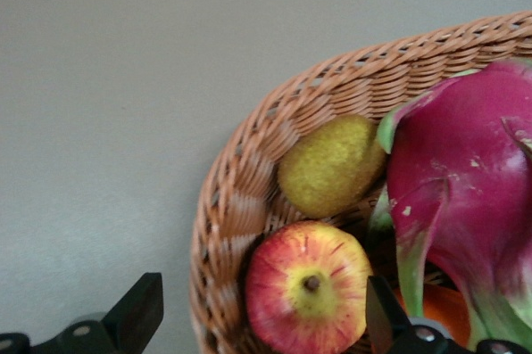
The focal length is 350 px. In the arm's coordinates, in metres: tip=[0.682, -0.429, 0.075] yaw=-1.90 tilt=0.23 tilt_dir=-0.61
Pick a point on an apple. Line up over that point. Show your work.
Apple: pixel (308, 272)
Where the gripper would land: (264, 293)
Gap right in the image: about 0.021 m
Gap up in the image: about 0.009 m
Image right, in the arm's axes = (cos(yaw), sin(yaw)) = (cos(-1.90), sin(-1.90)) = (-0.323, -0.946)
Image up, in the arm's axes = (-sin(yaw), cos(yaw)) = (0.946, -0.323)
Move = gap right * image right + gap up * image up = 0.021 * (-0.323, -0.946) + 0.009 * (0.946, -0.323) = (0.002, -0.023) m
Target = tip + move = (0.682, -0.429) + (0.002, -0.023) = (0.684, -0.452) m
Length of the move = sqrt(0.002^2 + (-0.023)^2) = 0.023 m
Lined up already (within 0.02 m)? 0.023 >= 0.02, so no
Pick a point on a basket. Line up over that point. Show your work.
Basket: pixel (243, 206)
Where the gripper would land: (264, 293)
Gap right in the image: about -0.011 m
Gap up in the image: about 0.043 m
Image right, in the arm's axes = (cos(yaw), sin(yaw)) = (cos(-1.90), sin(-1.90)) = (-0.323, -0.946)
Image up, in the arm's axes = (-sin(yaw), cos(yaw)) = (0.946, -0.323)
Move = gap right * image right + gap up * image up = -0.011 * (-0.323, -0.946) + 0.043 * (0.946, -0.323) = (0.044, -0.003) m
Target = tip + move = (0.682, -0.429) + (0.044, -0.003) = (0.726, -0.432) m
Length of the move = sqrt(0.044^2 + (-0.003)^2) = 0.044 m
Lined up already (within 0.02 m)? 0.044 >= 0.02, so no
